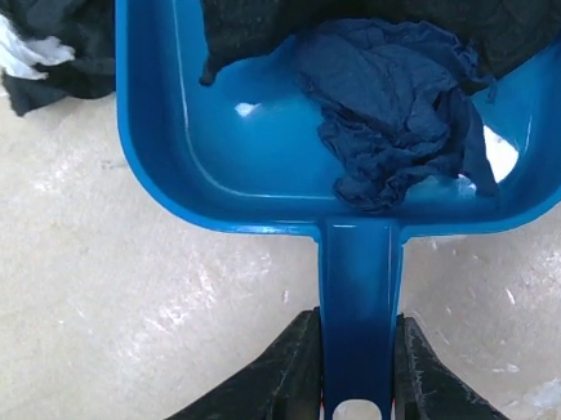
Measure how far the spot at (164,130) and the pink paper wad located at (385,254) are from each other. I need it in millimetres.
I'd need a view that shows the pink paper wad, and this one doesn't.
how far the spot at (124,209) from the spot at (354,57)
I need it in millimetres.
105 millimeters.
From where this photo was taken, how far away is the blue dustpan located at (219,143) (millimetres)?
157 millimeters.
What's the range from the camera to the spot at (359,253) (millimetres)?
135 millimeters.
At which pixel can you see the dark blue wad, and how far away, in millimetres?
(393,103), 133 millimeters
